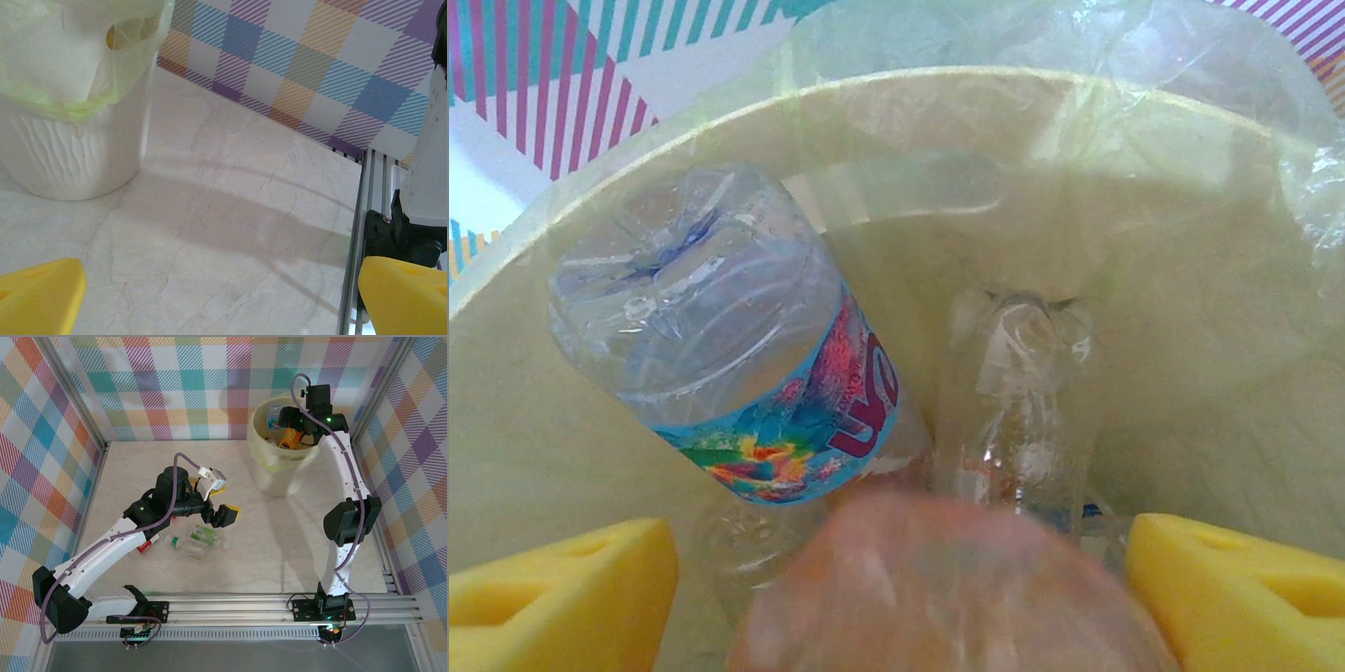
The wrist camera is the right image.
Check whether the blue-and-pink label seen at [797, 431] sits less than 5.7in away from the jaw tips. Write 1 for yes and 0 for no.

1

